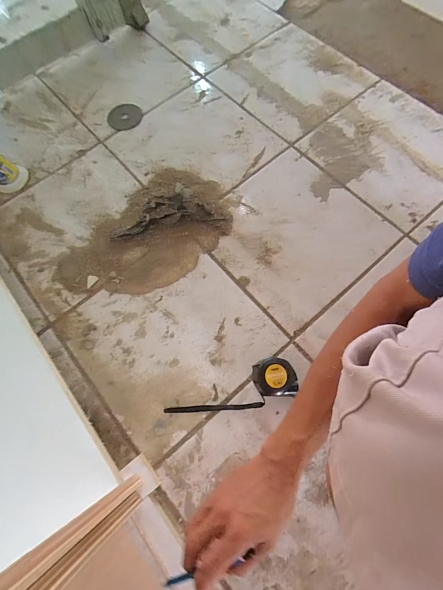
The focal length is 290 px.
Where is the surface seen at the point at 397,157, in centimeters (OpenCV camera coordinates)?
(36.4, -28.4, 60.3)

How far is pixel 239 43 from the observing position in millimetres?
755

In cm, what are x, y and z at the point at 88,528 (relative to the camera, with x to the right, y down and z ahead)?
(-12.5, 22.0, 26.9)

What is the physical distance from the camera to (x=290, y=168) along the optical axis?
0.61m

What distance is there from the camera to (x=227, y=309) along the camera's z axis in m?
0.51

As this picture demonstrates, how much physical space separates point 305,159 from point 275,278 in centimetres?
28.5

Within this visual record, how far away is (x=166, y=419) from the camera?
1.488 ft

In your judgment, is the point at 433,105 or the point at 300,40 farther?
the point at 300,40

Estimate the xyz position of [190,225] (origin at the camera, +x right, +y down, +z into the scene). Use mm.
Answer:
(-60, -136, 570)

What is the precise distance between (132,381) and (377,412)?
433mm

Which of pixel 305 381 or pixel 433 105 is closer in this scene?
pixel 305 381

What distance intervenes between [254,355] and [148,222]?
326mm

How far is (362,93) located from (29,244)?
79.5cm

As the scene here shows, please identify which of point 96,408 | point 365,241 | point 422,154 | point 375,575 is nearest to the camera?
point 375,575

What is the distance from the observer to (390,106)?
64.9 cm

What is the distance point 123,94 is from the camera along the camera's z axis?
2.347 feet

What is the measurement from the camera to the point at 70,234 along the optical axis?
57.9cm

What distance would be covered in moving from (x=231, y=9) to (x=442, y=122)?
0.63 m

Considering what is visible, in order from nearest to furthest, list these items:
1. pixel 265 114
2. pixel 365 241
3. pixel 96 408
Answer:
pixel 96 408 → pixel 365 241 → pixel 265 114

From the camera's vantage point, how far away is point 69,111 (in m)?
0.70

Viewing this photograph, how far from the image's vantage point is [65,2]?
784 millimetres

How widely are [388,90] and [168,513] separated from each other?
937 millimetres

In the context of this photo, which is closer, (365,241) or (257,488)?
(257,488)
